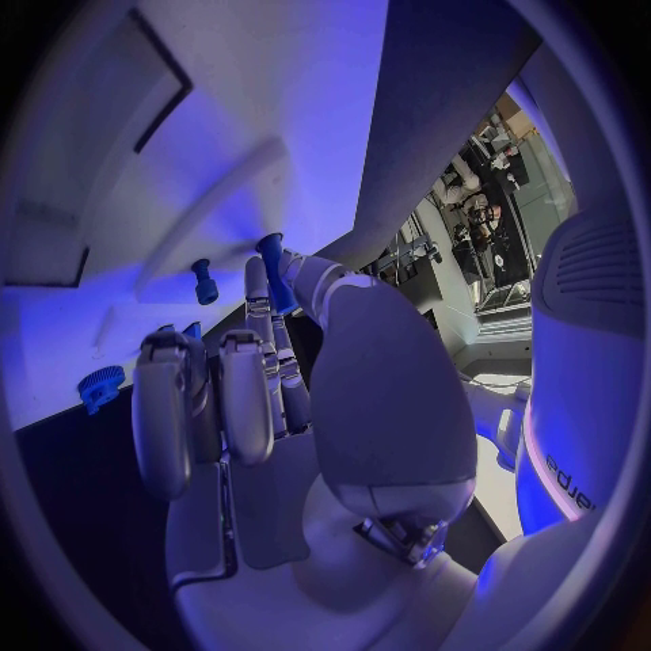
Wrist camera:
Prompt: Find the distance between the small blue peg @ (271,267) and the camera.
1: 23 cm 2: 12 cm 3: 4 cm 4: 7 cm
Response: 2

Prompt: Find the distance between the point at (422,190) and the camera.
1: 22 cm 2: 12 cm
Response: 1

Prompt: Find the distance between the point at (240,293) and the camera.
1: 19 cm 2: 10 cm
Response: 1

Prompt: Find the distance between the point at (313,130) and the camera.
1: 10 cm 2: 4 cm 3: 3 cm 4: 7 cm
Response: 4

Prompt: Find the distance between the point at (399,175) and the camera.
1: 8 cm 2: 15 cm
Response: 2

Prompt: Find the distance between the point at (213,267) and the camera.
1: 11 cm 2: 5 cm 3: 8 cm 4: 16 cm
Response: 1

